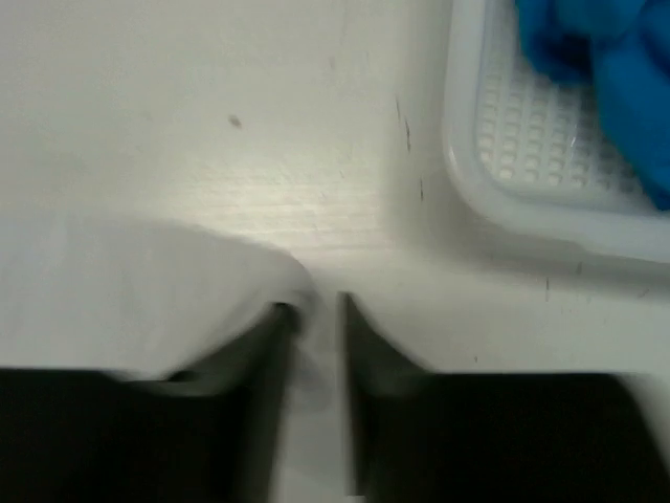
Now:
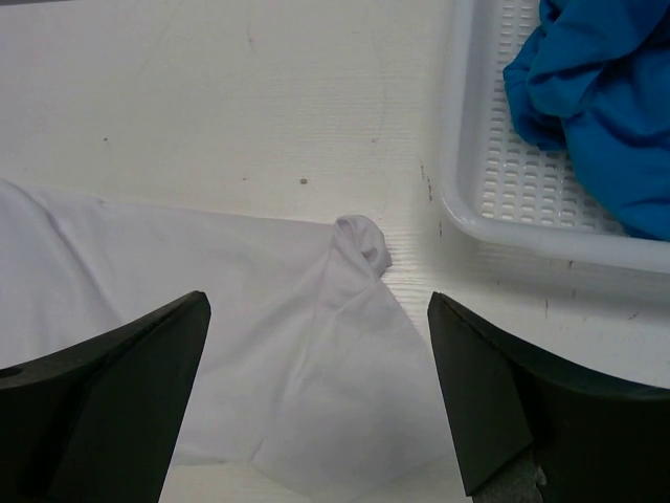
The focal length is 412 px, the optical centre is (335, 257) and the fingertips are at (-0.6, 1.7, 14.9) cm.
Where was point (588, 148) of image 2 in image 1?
[626, 83]
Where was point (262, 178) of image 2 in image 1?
[175, 117]
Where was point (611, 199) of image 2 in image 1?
[645, 155]
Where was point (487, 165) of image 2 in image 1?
[484, 99]
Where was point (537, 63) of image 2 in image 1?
out of view
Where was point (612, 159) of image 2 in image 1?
[652, 100]
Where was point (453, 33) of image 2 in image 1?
out of view
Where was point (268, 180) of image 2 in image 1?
[185, 120]
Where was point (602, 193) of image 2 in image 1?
[634, 146]
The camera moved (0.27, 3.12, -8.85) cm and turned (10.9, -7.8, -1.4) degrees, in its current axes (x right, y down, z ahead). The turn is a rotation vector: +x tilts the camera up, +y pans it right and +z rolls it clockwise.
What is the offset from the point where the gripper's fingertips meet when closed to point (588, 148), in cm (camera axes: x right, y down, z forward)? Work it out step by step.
In image 1: (626, 83)
Lens distortion: small
Corrected for the turn = (626, 83) rotated by (-10.9, 7.8, 1.4) degrees = (701, 164)
Disparity in x = 701 - 588 = 113 px
Pixels from centre = 701 - 335 = 366 px
Depth = (focal length × move right - pixels from centre × move ahead) / disparity = (412 × 0.27 - 366 × (-8.85)) / 113 = (111.24 - (-3239.1)) / 113 = 3350.34 / 113 = 29.6 cm
Right of the camera ≈ 18.5 cm
Down from the camera ≈ -8.0 cm
From the fingertips = (right, down, depth) - fingertips = (18.5, -8.0, 29.6) - (-0.6, 1.7, 14.9) = (19.1, -9.7, 14.7) cm
Between the fingers? no
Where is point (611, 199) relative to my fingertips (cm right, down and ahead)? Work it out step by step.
In image 1: (645, 155)
Lens distortion: small
Corrected for the turn = (645, 155) rotated by (-10.9, 7.8, 1.4) degrees = (734, 237)
Disparity in x = 734 - 611 = 123 px
Pixels from centre = 734 - 335 = 399 px
Depth = (focal length × move right - pixels from centre × move ahead) / disparity = (412 × 0.27 - 399 × (-8.85)) / 123 = (111.24 - (-3531.15)) / 123 = 3642.39 / 123 = 29.6 cm
Right of the camera ≈ 20.2 cm
Down from the camera ≈ -4.2 cm
From the fingertips = (right, down, depth) - fingertips = (20.2, -4.2, 29.6) - (-0.6, 1.7, 14.9) = (20.8, -5.9, 14.7) cm
Between the fingers? no
